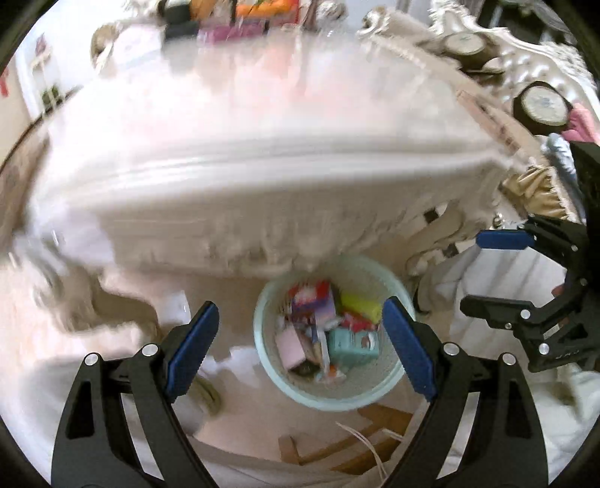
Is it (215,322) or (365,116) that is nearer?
(215,322)

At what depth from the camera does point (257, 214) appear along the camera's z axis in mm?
189

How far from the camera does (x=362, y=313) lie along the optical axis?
0.405 meters

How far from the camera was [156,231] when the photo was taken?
174mm

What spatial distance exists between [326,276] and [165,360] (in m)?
0.365

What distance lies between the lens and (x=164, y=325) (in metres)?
0.478

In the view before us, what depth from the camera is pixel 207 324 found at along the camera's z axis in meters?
0.093

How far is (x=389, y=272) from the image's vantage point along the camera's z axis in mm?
371

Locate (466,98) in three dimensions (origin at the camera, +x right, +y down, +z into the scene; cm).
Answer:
(27.9, -24.2, 25.0)

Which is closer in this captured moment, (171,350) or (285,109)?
(171,350)

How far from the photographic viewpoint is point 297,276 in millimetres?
383

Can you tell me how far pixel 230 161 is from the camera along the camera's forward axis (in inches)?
4.36

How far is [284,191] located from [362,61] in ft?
0.997

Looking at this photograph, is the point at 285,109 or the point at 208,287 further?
the point at 208,287

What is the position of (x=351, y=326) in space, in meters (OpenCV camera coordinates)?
(0.094, 0.147, 0.389)

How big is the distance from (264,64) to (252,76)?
0.159ft

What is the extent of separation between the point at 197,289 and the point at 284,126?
52.4 cm
